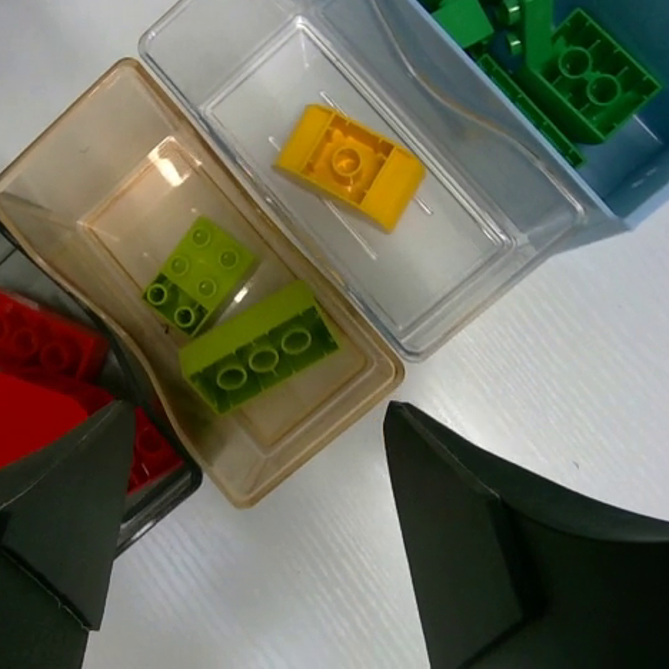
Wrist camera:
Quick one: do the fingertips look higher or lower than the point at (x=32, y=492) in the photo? Higher.
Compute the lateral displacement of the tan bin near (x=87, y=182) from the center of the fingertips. Left: 79 mm.
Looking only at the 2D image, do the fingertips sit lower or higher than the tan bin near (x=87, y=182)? Lower.
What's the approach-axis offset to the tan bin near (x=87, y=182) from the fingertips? ~140 mm.
